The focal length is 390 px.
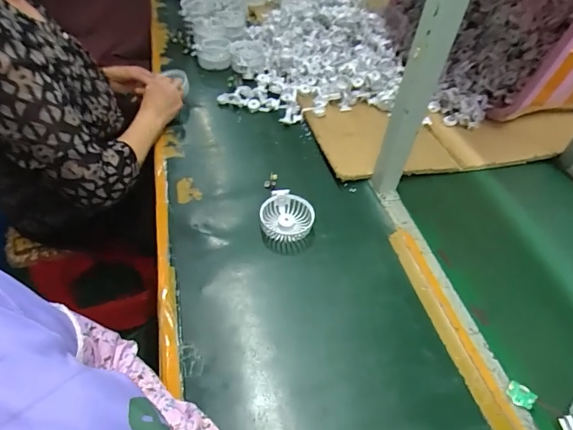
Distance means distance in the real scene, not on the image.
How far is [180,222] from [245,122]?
31.7 cm

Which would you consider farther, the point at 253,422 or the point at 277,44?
the point at 277,44

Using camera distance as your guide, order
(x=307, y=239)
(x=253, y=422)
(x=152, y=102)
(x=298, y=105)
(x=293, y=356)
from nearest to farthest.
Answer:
(x=253, y=422) → (x=293, y=356) → (x=307, y=239) → (x=152, y=102) → (x=298, y=105)

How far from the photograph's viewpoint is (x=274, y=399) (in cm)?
47.5

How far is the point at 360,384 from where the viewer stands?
0.49m

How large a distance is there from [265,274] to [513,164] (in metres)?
0.59

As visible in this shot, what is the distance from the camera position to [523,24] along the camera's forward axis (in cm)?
87.1

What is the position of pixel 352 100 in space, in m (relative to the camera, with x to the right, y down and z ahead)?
(0.153, -0.267, 0.902)

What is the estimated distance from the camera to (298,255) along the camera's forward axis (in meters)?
0.63

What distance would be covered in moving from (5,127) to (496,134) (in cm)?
92.2

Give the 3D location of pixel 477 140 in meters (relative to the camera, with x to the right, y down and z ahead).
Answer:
(0.420, -0.164, 0.849)

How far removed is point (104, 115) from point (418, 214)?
608 millimetres

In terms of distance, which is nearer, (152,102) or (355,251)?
(355,251)

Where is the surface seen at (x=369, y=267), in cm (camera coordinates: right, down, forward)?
(13.2, 8.3, 61.4)

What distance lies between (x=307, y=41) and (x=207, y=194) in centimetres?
49.3

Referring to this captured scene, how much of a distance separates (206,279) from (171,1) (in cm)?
90.5

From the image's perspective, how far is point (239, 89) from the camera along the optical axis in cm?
88.3

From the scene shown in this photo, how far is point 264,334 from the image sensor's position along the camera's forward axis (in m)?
0.53

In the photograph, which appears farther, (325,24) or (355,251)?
(325,24)

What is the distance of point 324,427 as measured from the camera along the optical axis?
1.484 feet

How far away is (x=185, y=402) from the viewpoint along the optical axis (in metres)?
0.45

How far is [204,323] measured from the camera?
532 mm

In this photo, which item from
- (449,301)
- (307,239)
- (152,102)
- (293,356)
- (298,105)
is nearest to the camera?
(293,356)
